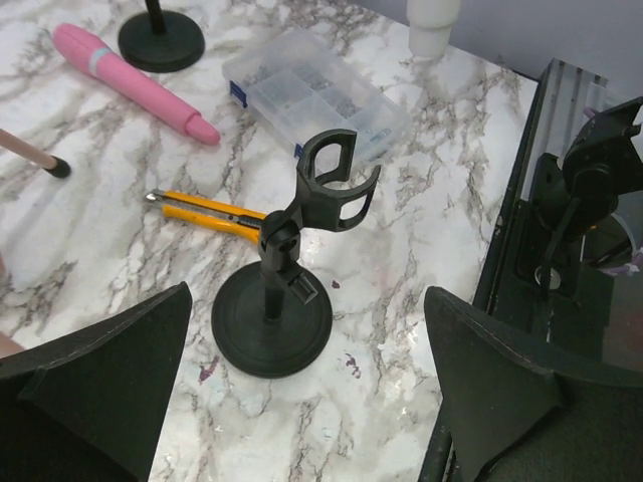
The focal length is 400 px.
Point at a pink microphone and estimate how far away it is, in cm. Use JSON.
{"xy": [78, 45], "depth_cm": 45.3}
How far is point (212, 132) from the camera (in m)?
0.446
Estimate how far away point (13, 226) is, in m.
0.389
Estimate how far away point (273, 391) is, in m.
0.355
